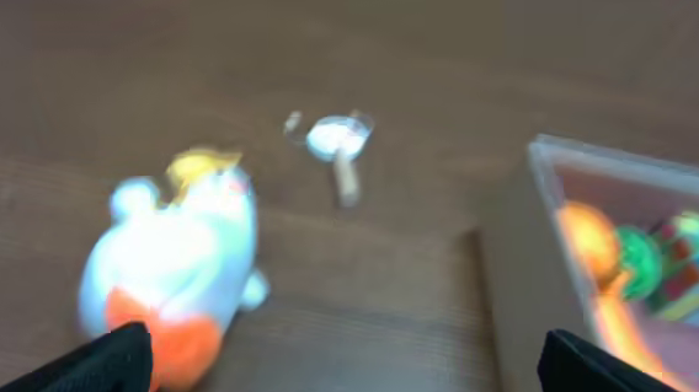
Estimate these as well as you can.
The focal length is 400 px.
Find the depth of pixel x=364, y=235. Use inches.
12.0 in from the camera.

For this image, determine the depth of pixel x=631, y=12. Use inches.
Close to 20.7 in.

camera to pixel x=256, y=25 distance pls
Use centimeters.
Around 52.7 cm.

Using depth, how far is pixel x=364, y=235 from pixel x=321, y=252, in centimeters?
About 3.8 cm apart.

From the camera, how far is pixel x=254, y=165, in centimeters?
About 33.7 cm.

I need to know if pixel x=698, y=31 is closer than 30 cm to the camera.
No.

